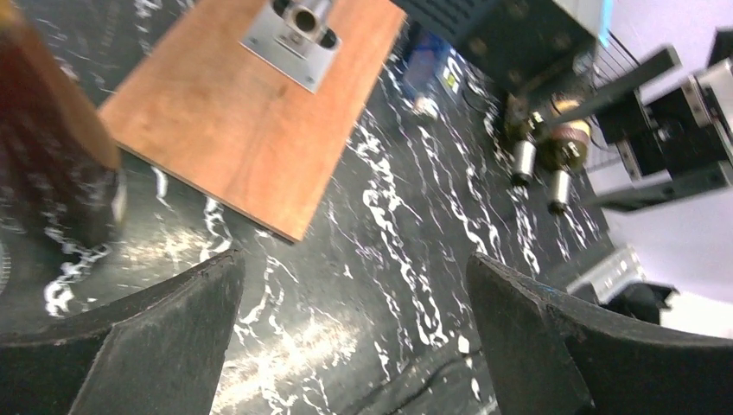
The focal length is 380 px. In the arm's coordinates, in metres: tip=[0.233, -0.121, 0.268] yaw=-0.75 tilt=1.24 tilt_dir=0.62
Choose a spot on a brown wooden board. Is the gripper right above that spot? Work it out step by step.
Brown wooden board: pixel (207, 112)
Where the gripper would land: (222, 298)
Offset right in the picture ≈ -0.039 m
Offset up in the picture ≈ 0.184 m
Picture right, in the arm's axes = (cos(yaw), sin(yaw)) = (cos(-0.75), sin(-0.75)) = (0.732, -0.682)
Picture up, in the arm's axes = (-sin(yaw), cos(yaw)) = (0.682, 0.732)
Move = offset right × picture right + offset up × picture up = -0.039 × (0.732, -0.682) + 0.184 × (0.682, 0.732) = (0.097, 0.161) m
Target = tip + move = (0.233, -0.121) + (0.097, 0.161) = (0.330, 0.040) m
Length of the move = √(0.097² + 0.161²) = 0.188 m
Lined up (within 0.02 m)? 0.188 ≥ 0.02, so no
